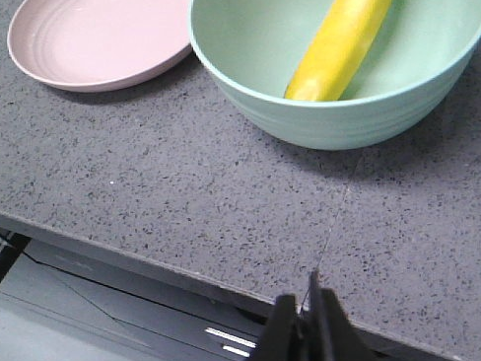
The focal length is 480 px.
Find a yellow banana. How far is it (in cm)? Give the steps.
Location: (336, 51)
Endpoints: (321, 23), (369, 48)
Size in pixels = √((369 - 321)² + (48 - 23)²) = 54 px
Actual size ≈ 3.8 cm
Depth = focal length × actual size / size in pixels = 480 × 3.8 / 54 = 33.8 cm
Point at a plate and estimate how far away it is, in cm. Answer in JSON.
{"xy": [91, 32], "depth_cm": 46.2}
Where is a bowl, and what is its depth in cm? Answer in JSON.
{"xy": [255, 22], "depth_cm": 38.1}
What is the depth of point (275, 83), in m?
0.385
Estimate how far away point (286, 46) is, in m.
0.397
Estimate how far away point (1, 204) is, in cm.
37.2
